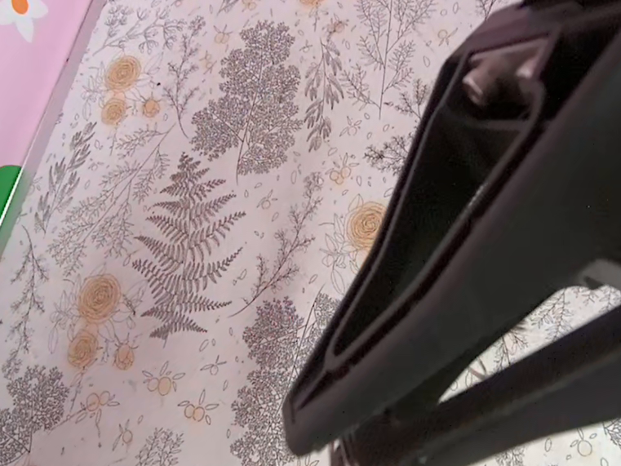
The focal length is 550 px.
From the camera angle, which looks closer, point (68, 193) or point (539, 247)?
point (539, 247)

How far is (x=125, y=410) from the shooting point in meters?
0.445

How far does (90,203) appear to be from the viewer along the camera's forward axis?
1.716ft

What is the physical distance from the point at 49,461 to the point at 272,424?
7.14 inches

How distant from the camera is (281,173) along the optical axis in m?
0.476

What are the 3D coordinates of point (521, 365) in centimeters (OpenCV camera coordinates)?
(3.4, 2.0, 8.5)

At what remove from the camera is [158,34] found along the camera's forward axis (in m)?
0.571

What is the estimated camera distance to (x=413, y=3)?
0.498 meters

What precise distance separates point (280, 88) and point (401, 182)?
0.417 meters

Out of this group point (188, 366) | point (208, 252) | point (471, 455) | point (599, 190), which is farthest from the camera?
point (208, 252)

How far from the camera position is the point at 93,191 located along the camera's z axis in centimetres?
52.6

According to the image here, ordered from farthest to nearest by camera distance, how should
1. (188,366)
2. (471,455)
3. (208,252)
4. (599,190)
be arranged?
(208,252) > (188,366) > (471,455) > (599,190)

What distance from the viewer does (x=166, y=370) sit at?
0.447m

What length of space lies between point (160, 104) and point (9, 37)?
157 millimetres

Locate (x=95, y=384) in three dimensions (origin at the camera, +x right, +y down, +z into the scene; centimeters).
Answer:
(-16.8, 11.3, 46.0)

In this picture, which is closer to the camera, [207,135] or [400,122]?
[400,122]

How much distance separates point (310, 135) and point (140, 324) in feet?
0.668

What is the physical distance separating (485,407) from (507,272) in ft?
0.080

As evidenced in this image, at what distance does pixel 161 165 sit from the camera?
51.5cm

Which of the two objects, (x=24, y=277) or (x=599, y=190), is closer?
(x=599, y=190)

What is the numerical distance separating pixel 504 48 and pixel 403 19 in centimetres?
43.2

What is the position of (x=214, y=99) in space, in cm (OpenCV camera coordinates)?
(-8.8, -11.7, 52.3)

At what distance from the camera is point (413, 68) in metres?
0.474
